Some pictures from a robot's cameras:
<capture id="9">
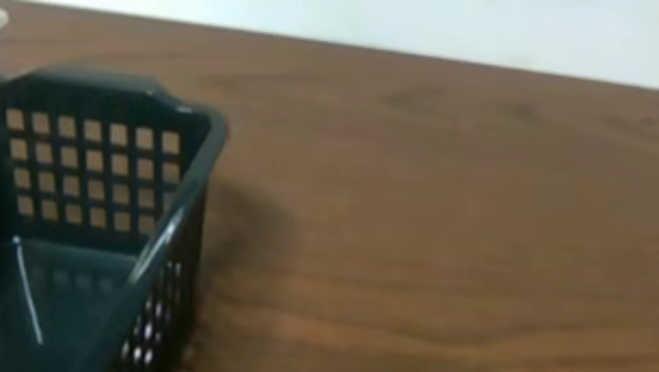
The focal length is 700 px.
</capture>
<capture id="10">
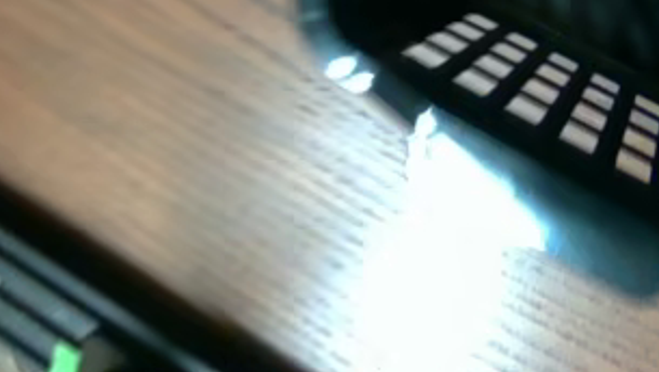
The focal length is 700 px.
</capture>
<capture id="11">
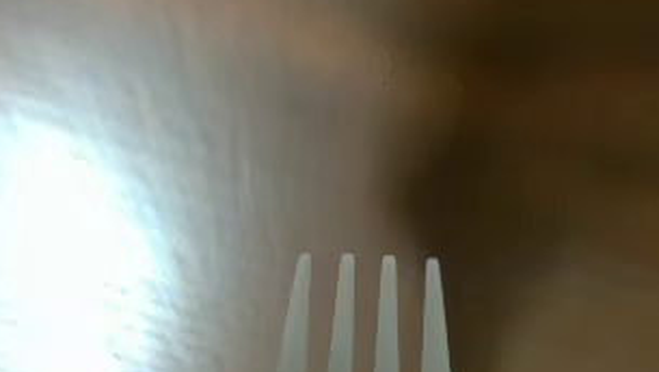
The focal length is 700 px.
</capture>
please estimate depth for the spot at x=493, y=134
13.3 cm
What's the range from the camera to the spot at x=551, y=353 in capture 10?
23.1 cm
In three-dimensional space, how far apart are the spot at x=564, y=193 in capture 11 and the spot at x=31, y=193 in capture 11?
10.5 cm
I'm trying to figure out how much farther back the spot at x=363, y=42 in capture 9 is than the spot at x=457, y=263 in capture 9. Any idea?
20.9 cm
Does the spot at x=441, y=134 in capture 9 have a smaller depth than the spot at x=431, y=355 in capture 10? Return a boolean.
False
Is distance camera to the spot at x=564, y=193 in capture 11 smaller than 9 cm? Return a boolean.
False
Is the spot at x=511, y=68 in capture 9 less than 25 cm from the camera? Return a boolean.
False
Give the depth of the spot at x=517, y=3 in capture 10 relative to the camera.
20.7 cm
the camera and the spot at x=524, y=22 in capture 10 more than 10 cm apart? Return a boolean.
True
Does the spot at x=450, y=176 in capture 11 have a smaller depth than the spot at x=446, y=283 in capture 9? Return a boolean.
True
